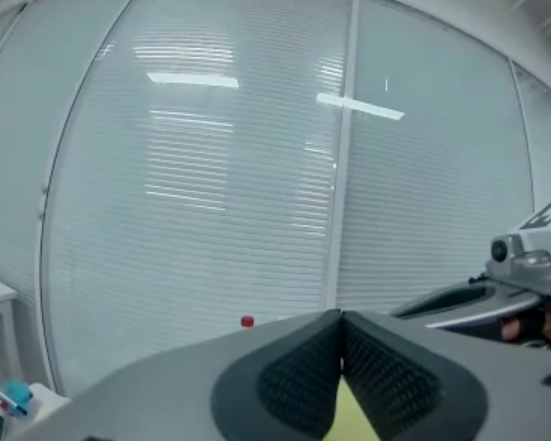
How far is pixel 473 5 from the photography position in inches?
29.51

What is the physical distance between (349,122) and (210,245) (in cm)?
63.2

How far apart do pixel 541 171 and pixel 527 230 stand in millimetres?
1428

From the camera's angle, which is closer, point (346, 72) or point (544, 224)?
point (544, 224)

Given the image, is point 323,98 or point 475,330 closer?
point 475,330

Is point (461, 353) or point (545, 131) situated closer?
point (461, 353)

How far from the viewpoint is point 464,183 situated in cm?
71.4

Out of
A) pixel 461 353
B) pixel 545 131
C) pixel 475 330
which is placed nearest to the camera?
pixel 461 353

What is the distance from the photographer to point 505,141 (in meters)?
0.713

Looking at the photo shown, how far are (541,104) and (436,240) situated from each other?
1412mm

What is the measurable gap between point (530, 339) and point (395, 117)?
0.873 metres

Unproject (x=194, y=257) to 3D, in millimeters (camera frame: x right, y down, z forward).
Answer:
(-261, 118, 743)

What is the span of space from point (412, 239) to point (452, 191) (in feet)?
0.930

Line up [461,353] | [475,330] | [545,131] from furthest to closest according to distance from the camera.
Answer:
[545,131] → [475,330] → [461,353]

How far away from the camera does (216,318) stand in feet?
2.411

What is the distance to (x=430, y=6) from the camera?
755 mm

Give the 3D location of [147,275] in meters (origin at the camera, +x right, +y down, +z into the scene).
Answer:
(-0.428, 0.183, 0.747)

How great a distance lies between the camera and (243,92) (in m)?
0.760

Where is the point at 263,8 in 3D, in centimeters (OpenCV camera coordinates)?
(-11.3, -92.1, 77.9)

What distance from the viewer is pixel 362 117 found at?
74.0cm

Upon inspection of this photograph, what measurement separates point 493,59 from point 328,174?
1.336 meters

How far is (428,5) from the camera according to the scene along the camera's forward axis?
0.756m

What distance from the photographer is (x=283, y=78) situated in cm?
75.8
